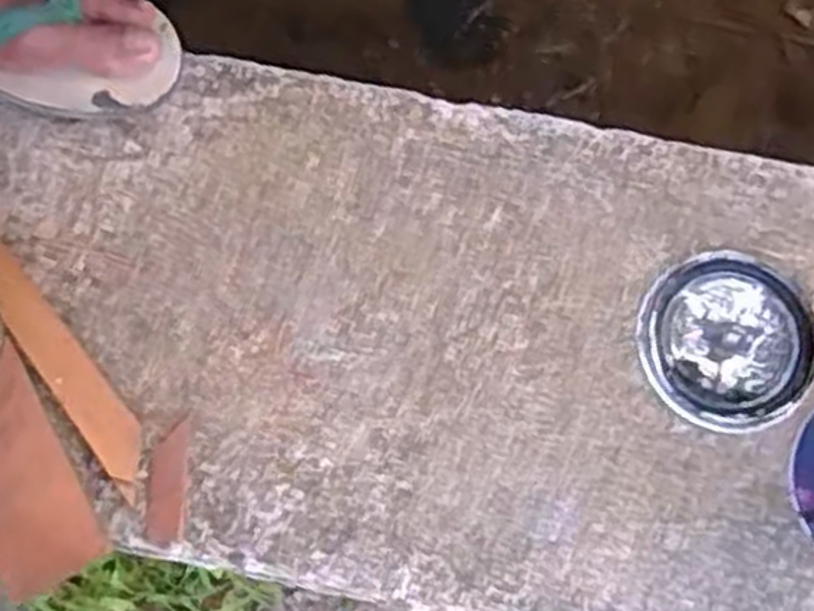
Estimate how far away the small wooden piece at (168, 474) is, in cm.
58.0
